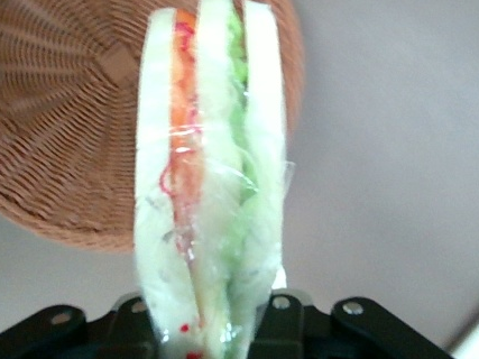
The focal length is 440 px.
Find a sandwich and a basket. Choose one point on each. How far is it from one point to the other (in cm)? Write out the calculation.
Sandwich: at (210, 183), depth ~ 10.6 cm
Basket: at (42, 93), depth ~ 36.4 cm
Offset across the image ~ 18.7 cm
Depth offset = 36.4 - 10.6 = 25.8 cm
Straight-line distance = sqrt(offset across the image**2 + depth offset**2) = sqrt(18.7**2 + 25.8**2) = 31.9 cm
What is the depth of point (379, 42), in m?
0.375
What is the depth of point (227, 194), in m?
0.107
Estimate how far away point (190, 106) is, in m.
0.110
